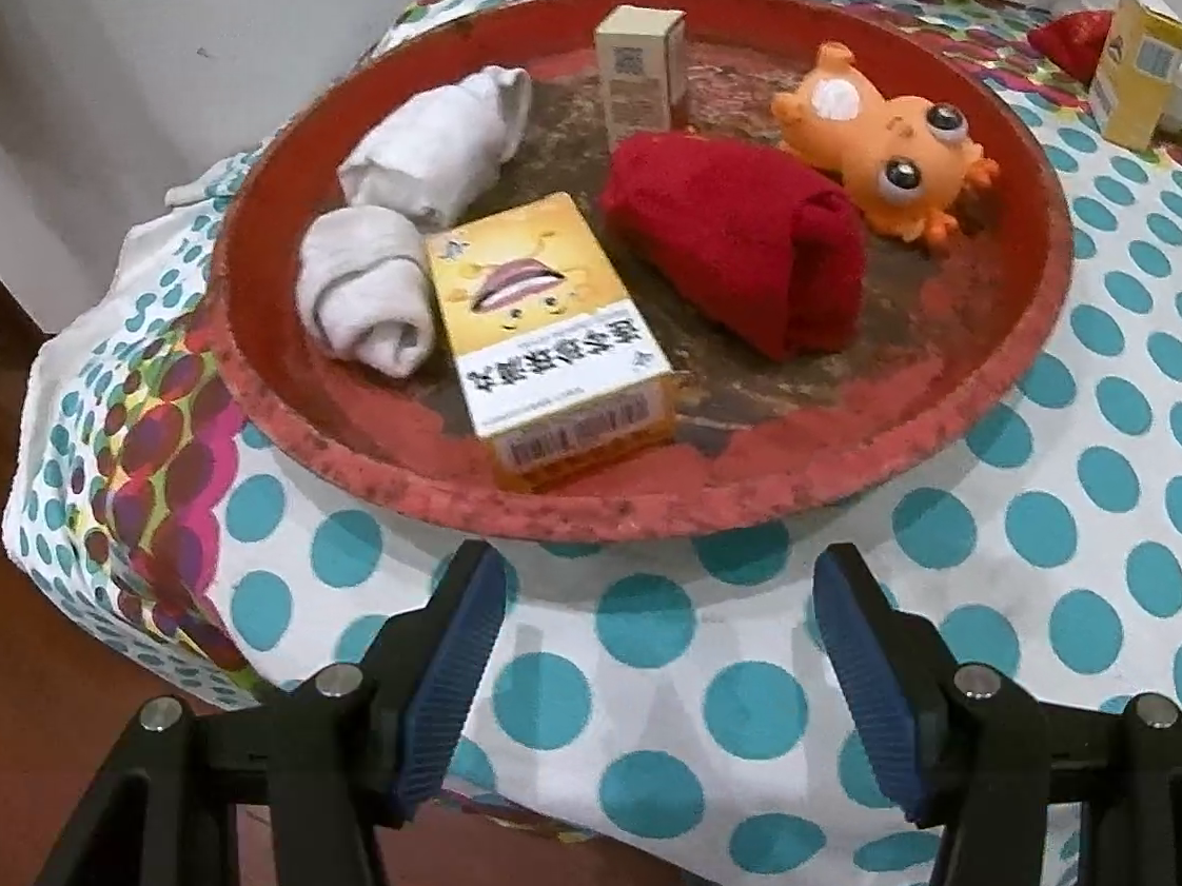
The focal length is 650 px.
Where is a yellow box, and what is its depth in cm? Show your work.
Pixel: (565, 376)
Endpoints: (457, 371), (637, 307)
Apparent size = √((637 − 457)² + (371 − 307)²) = 191 px
Physical size ≈ 5.0 cm
Distance = focal length × physical size / apparent size = 650 × 5.0 / 191 = 17.0 cm
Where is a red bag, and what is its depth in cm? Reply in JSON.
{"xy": [759, 238], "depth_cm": 16.6}
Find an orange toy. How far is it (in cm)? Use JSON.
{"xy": [905, 157], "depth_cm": 20.6}
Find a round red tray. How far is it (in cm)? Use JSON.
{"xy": [770, 443], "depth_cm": 18.0}
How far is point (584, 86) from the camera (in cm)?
31.5
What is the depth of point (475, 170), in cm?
22.4
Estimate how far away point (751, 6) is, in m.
0.312
